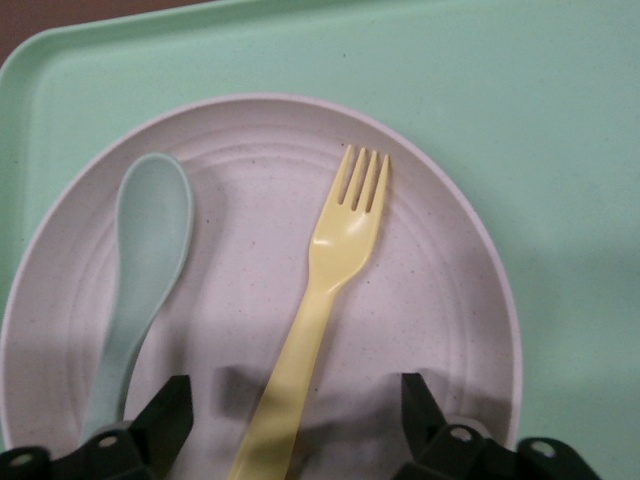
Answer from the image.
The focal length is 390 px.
Prompt: Are the gripper fingertips closer than 100 millimeters to the plate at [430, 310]? Format: JSON
Response: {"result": true}

Prompt: Which way to the fork from the tool tip, left or right? Format: JSON
Response: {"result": "right"}

Prompt: on the wrist cam picture how far up or down is the spoon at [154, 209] from where the fingers aim
(Unit: millimetres) Format: JSON Positive means down.
Response: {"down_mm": -73}

Prompt: how much do we shift the wrist sideways to center the fingers on the tray at [516, 94]
(Unit: millimetres) Format: JSON Count left as positive.
Response: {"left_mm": -96}

Prompt: My fingers vs the spoon: how far apart, left to right, in millimetres? Format: JSON Use signs: + is left.
Response: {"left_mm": 61}

